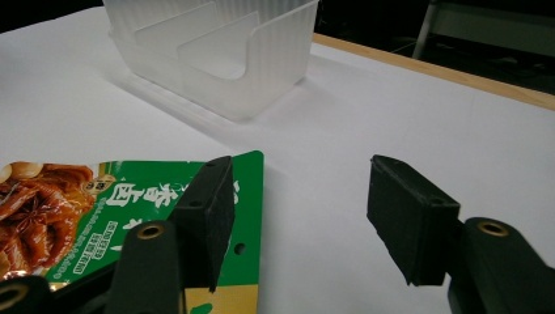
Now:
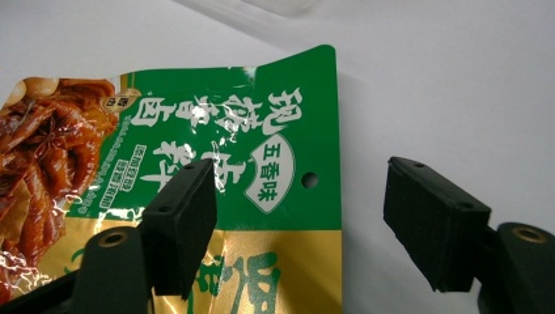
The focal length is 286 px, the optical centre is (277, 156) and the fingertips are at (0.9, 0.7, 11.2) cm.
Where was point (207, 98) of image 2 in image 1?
[169, 185]
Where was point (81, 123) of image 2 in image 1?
[62, 203]
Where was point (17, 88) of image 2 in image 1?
[4, 170]
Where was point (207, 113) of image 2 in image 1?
[168, 197]
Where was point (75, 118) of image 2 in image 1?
[57, 198]
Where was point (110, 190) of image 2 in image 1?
[83, 258]
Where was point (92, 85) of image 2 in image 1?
[73, 170]
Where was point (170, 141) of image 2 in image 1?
[138, 219]
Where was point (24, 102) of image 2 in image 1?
[8, 183]
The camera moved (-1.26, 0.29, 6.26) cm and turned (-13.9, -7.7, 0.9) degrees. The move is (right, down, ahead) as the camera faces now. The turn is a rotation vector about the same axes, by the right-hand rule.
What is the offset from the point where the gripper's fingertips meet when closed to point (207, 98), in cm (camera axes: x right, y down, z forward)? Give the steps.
Match in image 1: (169, 185)
Lens distortion: small
With the camera's turn undone = (169, 185) rotated by (13.9, 7.7, -0.9) degrees = (211, 117)
Shift in y = 117 − 98 = 19 px
Pixels from centre = 117 − 156 = -39 px
Depth = (focal length × move down − pixels from centre × move ahead) ÷ shift = (286 × 0.29 − (-39) × 6.26) ÷ 19 = (82.94 − (-244.14)) ÷ 19 = 327.08 ÷ 19 = 17.2 cm
Right of the camera = (x − centre x) × depth ÷ focal length = (207 − 277) × 17.2 ÷ 286 = -4.2 cm
Down from the camera = (y − centre y) × depth ÷ focal length = (98 − 156) × 17.2 ÷ 286 = -3.5 cm
Offset = (right, down, depth) − fingertips = (-4.2, -3.5, 17.2) − (0.9, 0.7, 11.2) = (-5.1, -4.2, 6.0) cm
Is that point where the fingertips would close? no
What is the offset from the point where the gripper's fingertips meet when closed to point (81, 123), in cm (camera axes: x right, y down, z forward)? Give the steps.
Match in image 1: (62, 203)
Lens distortion: small
With the camera's turn undone = (62, 203) rotated by (13.9, 7.7, -0.9) degrees = (119, 135)
Shift in x = 119 − 81 = 38 px
Pixels from centre = 119 − 277 = -158 px
Depth = (focal length × move right − pixels from centre × move ahead) ÷ shift = (286 × (-1.26) − (-158) × 6.26) ÷ 38 = (-360.36 − (-989.08)) ÷ 38 = 628.72 ÷ 38 = 16.5 cm
Right of the camera = (x − centre x) × depth ÷ focal length = (81 − 277) × 16.5 ÷ 286 = -11.3 cm
Down from the camera = (y − centre y) × depth ÷ focal length = (123 − 156) × 16.5 ÷ 286 = -1.9 cm
Offset = (right, down, depth) − fingertips = (-11.3, -1.9, 16.5) − (0.9, 0.7, 11.2) = (-12.2, -2.6, 5.3) cm
Is that point where the fingertips would close? no
